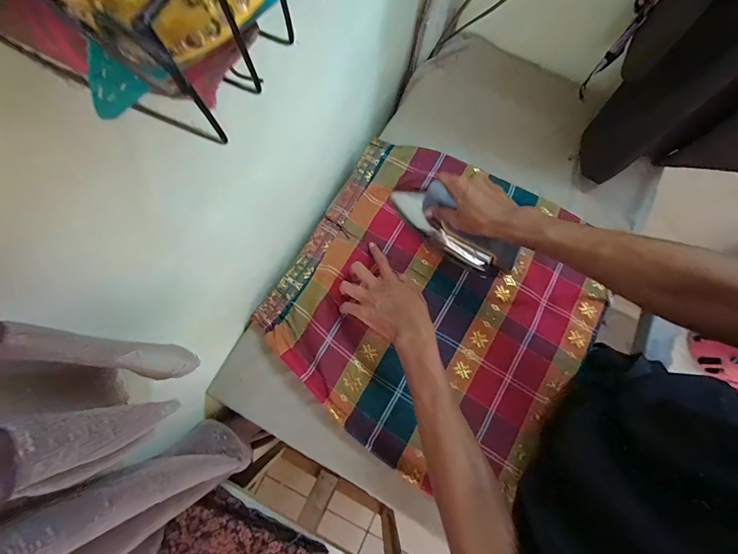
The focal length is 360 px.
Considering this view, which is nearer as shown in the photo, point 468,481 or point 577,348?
point 468,481

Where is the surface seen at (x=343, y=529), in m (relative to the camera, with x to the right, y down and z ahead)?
(-0.083, 0.825, 1.165)

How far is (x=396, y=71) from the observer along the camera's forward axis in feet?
2.185

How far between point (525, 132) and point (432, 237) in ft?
0.914

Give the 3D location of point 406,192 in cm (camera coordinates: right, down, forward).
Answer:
(6.3, -14.3, 60.1)

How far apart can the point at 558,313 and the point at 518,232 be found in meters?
0.197

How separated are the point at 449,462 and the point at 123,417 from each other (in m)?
0.298

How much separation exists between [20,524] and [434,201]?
0.507m

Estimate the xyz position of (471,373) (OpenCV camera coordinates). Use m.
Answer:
(0.153, 0.145, 0.536)

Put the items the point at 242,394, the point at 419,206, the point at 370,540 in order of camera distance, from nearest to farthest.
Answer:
the point at 242,394, the point at 419,206, the point at 370,540

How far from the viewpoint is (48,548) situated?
215 millimetres

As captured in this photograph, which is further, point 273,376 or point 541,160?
point 541,160

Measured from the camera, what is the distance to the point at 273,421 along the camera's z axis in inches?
20.45

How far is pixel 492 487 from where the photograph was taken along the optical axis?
1.167 feet

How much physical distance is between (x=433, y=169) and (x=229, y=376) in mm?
461

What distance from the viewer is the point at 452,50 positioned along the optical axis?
679 millimetres

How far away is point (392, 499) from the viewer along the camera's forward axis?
0.504m

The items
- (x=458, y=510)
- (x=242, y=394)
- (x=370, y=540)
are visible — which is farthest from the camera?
(x=370, y=540)

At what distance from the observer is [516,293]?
56.9 centimetres

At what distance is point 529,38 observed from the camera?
63.8cm

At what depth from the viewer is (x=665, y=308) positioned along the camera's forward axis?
1.098 feet

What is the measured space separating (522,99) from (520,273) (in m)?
0.329

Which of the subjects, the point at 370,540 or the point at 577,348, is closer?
the point at 577,348
